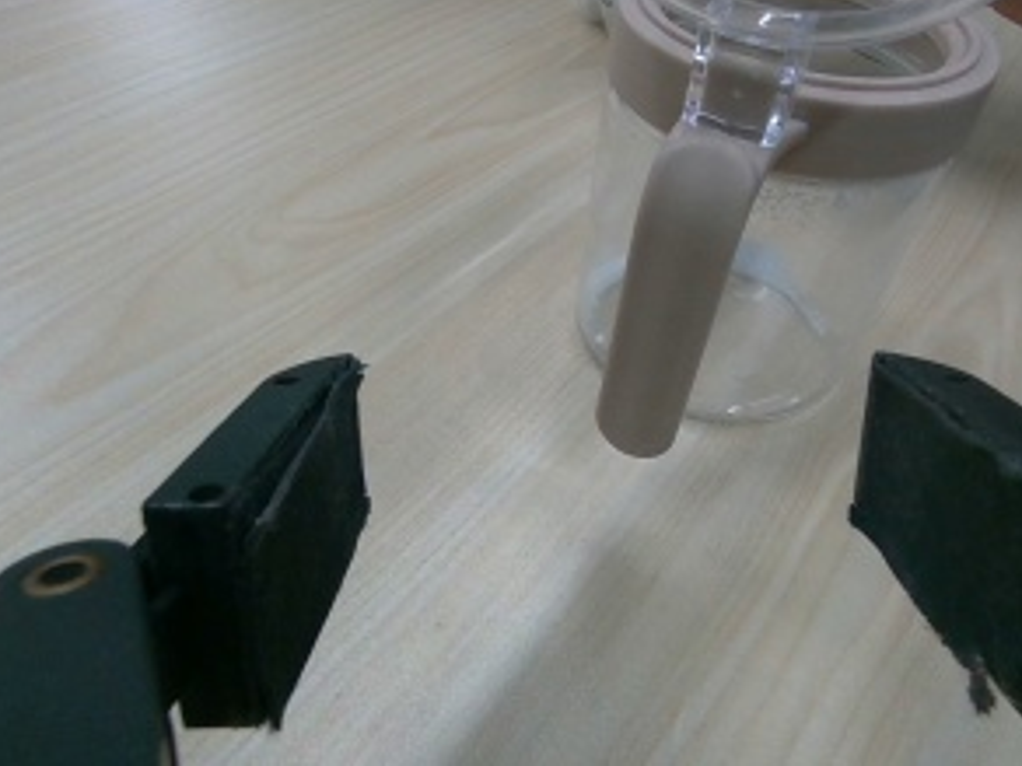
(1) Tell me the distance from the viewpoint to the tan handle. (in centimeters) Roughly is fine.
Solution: 12
